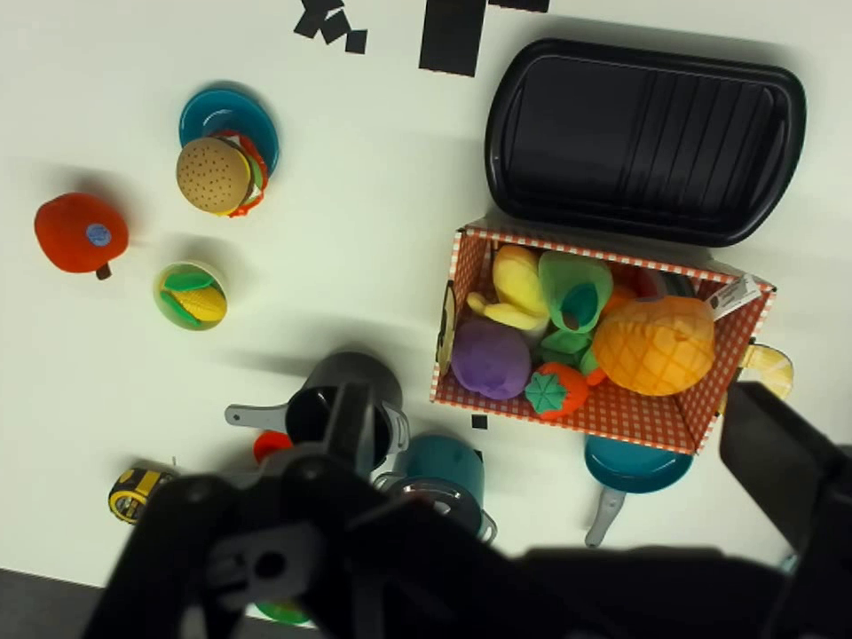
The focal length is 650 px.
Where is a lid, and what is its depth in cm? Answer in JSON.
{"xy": [646, 140], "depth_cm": 55.3}
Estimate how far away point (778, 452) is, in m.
0.134
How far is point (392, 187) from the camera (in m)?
0.623
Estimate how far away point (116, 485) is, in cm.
83.2
